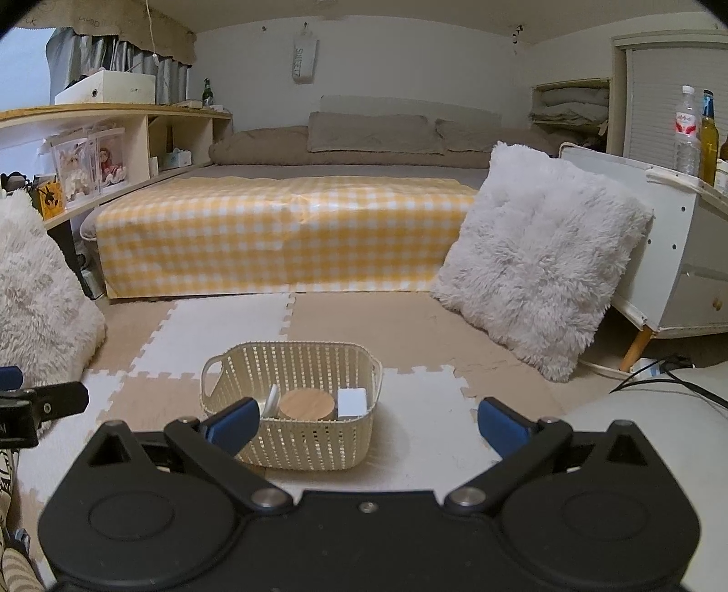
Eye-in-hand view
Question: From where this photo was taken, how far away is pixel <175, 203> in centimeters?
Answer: 63.2 centimeters

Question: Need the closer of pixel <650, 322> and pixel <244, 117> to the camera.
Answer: Pixel <650, 322>

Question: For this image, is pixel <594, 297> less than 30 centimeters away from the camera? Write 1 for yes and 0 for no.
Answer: 0

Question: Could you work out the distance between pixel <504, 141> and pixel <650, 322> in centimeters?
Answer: 169.1 centimeters

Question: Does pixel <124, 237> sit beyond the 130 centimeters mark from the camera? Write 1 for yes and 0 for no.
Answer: 0

